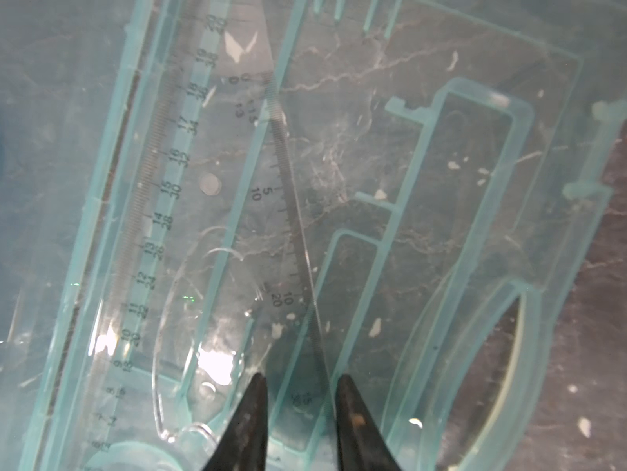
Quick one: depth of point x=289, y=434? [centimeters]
about 10.1 cm
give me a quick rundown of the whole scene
A translucent teal plastic case with molded compartments fills most of the view, with clear measuring pieces marked with numbers and ticks in it. Two dark gripper tips poke in at the bottom edge, and a dark speckled surface shows around and through the plastic.
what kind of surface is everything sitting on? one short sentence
It's a dark stone-like surface with pale specks and veins.
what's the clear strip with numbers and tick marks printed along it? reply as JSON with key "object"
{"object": "ruler"}
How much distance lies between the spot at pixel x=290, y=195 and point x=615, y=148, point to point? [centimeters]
about 10.9 cm
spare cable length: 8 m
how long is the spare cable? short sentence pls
The spare cable is 8 m long.
